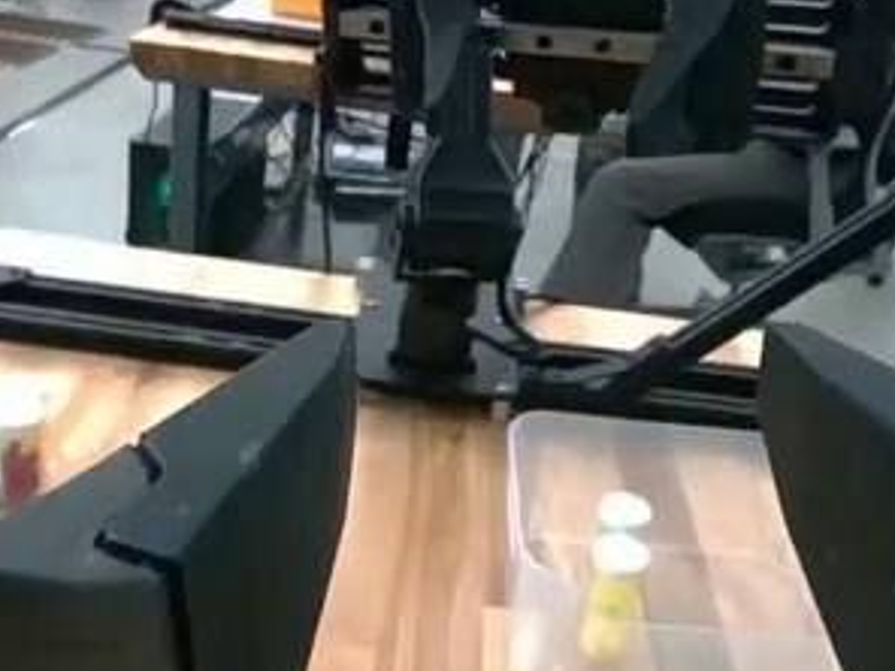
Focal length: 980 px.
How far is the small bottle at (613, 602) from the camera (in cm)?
45.0
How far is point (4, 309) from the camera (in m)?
0.70
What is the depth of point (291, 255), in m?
2.49
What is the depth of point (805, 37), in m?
0.35
